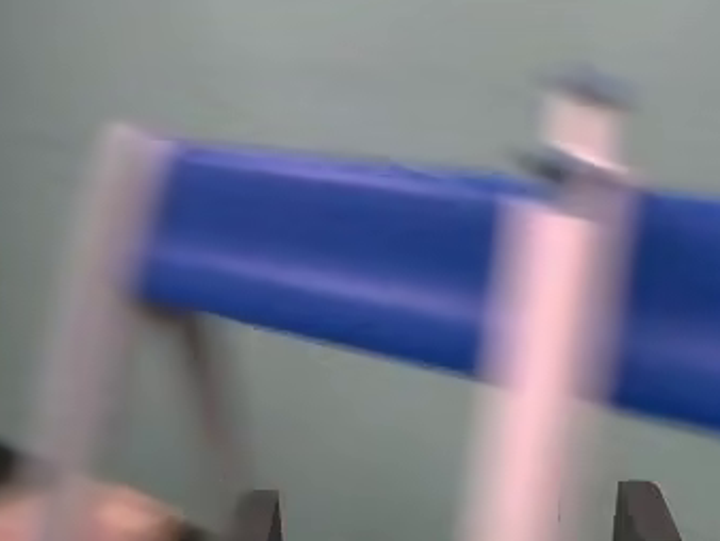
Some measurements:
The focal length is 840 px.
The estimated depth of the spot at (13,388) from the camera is 1.196 m.
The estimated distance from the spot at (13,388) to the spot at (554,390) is 1.111 m.
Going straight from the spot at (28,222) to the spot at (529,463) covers 1.004 m.
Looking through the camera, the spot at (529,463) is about 0.231 m away.
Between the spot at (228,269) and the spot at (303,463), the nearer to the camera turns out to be the spot at (228,269).
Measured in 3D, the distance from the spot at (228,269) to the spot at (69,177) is 0.774 m.
